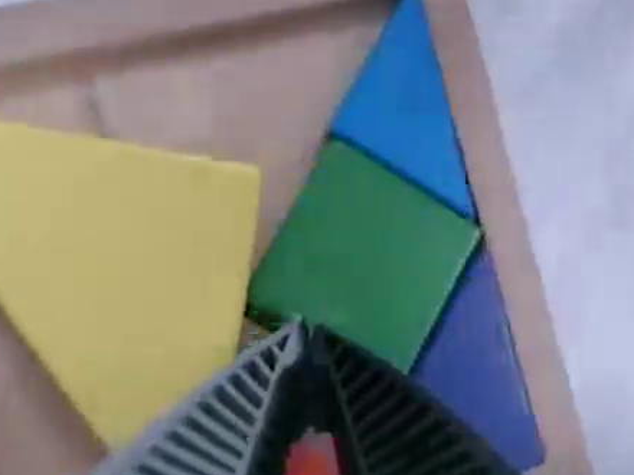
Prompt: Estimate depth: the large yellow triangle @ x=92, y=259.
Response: roughly 0.121m

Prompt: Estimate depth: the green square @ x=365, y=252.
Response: roughly 0.126m

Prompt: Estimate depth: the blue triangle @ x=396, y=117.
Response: roughly 0.127m

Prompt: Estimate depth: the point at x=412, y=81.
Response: roughly 0.128m

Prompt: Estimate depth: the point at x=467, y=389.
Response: roughly 0.131m

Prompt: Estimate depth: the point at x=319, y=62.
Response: roughly 0.131m

